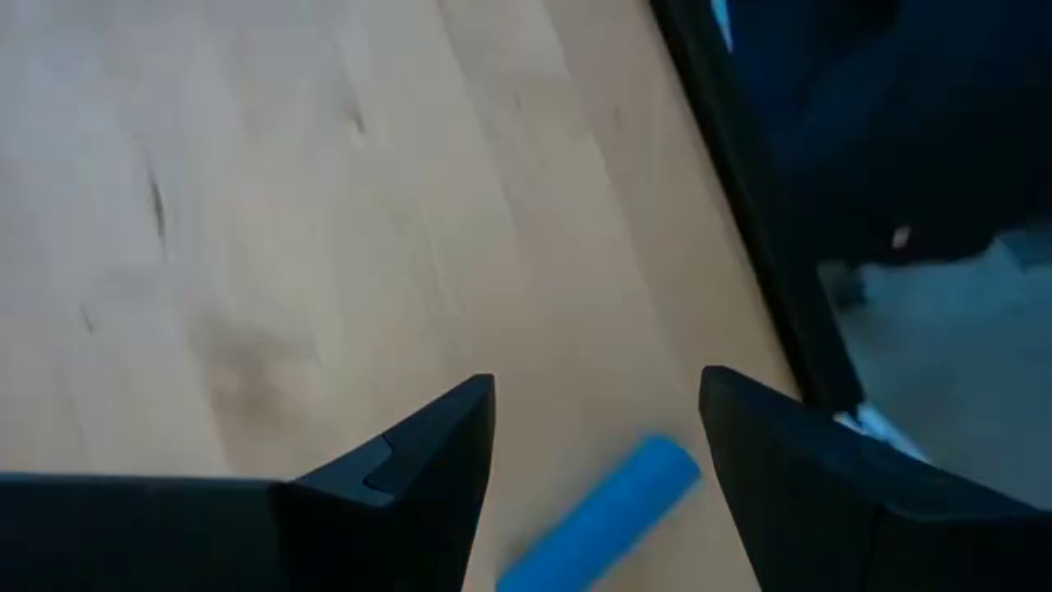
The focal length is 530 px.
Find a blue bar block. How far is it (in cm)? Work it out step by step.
Location: (641, 490)
Opposite edges: (577, 505), (622, 553)
Apparent size = sqrt((622 - 577)^2 + (553 - 505)^2) = 66 px
Real size: about 2.5 cm
Depth = focal length * real size / apparent size = 530 * 2.5 / 66 = 20.1 cm
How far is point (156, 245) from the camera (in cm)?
21.6
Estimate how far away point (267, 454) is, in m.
0.213
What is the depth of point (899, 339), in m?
0.247
